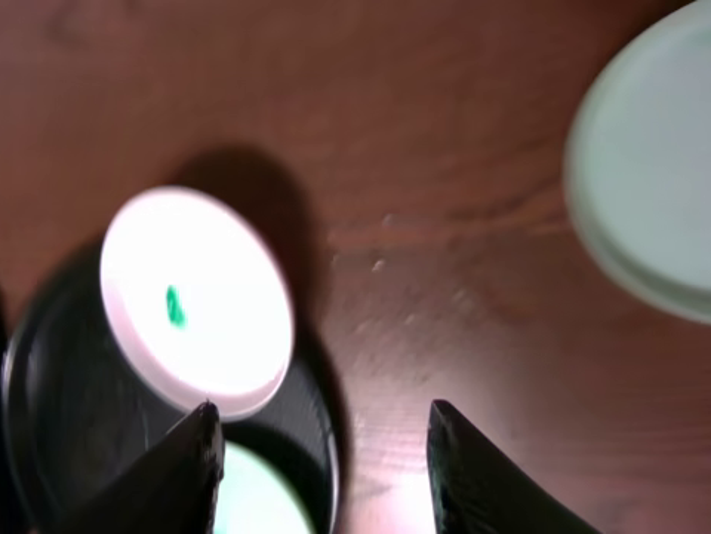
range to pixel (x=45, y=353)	0.468 meters
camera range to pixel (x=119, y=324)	0.396 meters
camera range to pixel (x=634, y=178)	0.304 meters
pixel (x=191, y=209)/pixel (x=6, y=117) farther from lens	pixel (x=6, y=117)
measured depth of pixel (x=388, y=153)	0.350 meters
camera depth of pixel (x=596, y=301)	0.321 meters
